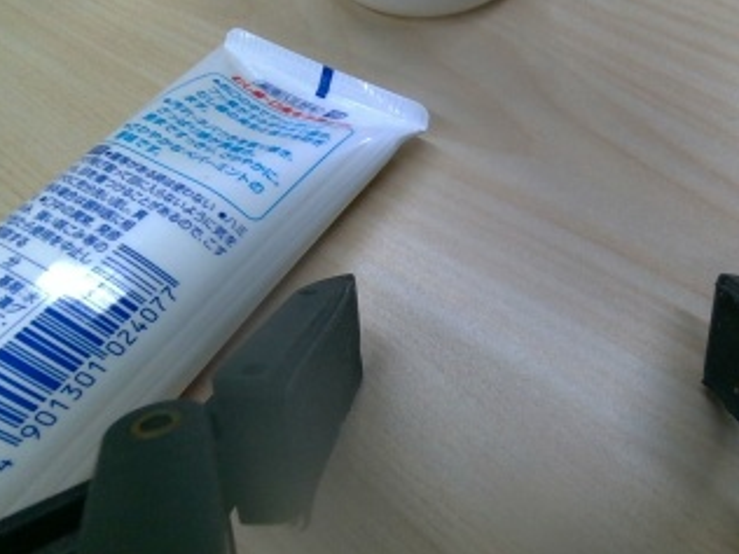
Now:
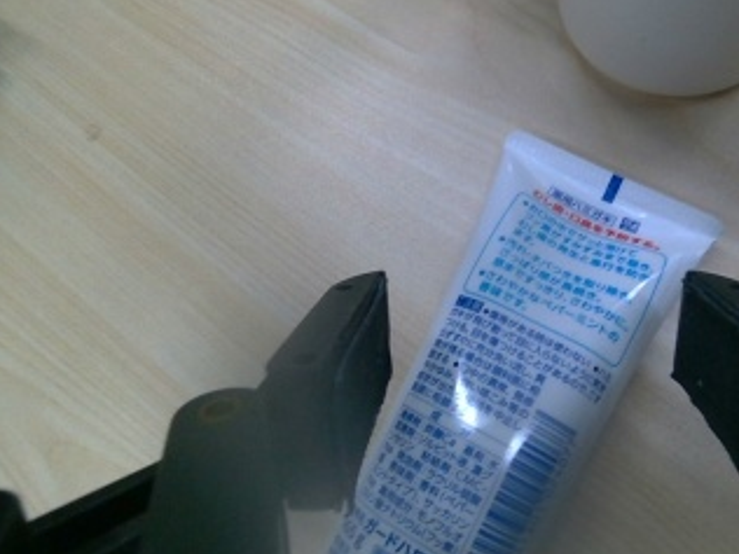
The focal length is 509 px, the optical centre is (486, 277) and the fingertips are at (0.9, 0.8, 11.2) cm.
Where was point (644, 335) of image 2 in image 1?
[307, 197]
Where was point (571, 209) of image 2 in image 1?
[275, 98]
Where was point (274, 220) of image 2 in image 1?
out of view
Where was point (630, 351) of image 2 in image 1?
[280, 209]
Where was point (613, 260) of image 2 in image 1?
[295, 131]
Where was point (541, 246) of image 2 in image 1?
[215, 114]
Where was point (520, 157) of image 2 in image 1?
[235, 53]
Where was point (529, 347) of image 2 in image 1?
[142, 186]
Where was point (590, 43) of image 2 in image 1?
out of view
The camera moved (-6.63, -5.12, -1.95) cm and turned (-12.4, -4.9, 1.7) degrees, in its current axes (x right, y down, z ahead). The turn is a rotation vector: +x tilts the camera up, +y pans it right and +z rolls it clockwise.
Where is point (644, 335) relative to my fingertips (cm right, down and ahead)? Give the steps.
In image 1: (307, 197)
Lens distortion: small
Corrected for the turn = (307, 197) rotated by (12.4, 4.9, -1.7) degrees = (342, 87)
Parallax in x = 342 - 644 = -302 px
Pixels from centre = 342 - 486 = -144 px
Depth = (focal length · move right - pixels from centre · move ahead) / parallax = (509 · (-6.63) - (-144) · (-1.95)) / (-302) = (-3374.67 - 280.8) / (-302) = -3655.47 / (-302) = 12.1 cm
Right of the camera = (x - centre x) · depth / focal length = (644 - 486) · 12.1 / 509 = 3.8 cm
Down from the camera = (y - centre y) · depth / focal length = (335 - 277) · 12.1 / 509 = 1.4 cm
Offset = (right, down, depth) - fingertips = (3.8, 1.4, 12.1) - (0.9, 0.8, 11.2) = (2.9, 0.6, 0.9) cm
Between the fingers? maybe
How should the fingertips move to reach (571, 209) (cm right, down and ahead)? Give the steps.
In image 1: (275, 98)
Lens distortion: small
Corrected for the turn = (275, 98) rotated by (12.4, 4.9, -1.7) degrees = (298, -23)
Parallax in x = 298 - 571 = -273 px
Pixels from centre = 298 - 486 = -188 px
Depth = (focal length · move right - pixels from centre · move ahead) / parallax = (509 · (-6.63) - (-188) · (-1.95)) / (-273) = (-3374.67 - 366.6) / (-273) = -3741.27 / (-273) = 13.7 cm
Right of the camera = (x - centre x) · depth / focal length = (571 - 486) · 13.7 / 509 = 2.3 cm
Down from the camera = (y - centre y) · depth / focal length = (209 - 277) · 13.7 / 509 = -1.8 cm
Offset = (right, down, depth) - fingertips = (2.3, -1.8, 13.7) - (0.9, 0.8, 11.2) = (1.4, -2.6, 2.5) cm
Between the fingers? no
